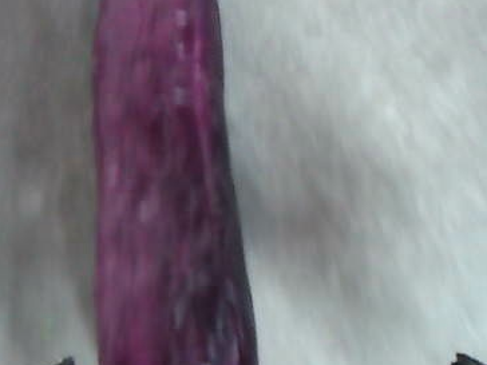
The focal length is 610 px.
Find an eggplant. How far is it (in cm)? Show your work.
Pixel: (171, 294)
Edge pixels: (98, 207), (234, 198)
Apparent span = sqrt((234 - 98)^2 + (207 - 198)^2) = 136 px
True span ≈ 3.5 cm
Depth = focal length * true span / apparent span = 610 * 3.5 / 136 = 15.7 cm
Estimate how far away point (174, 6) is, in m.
0.158
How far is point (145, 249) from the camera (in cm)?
14.9
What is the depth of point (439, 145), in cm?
19.0
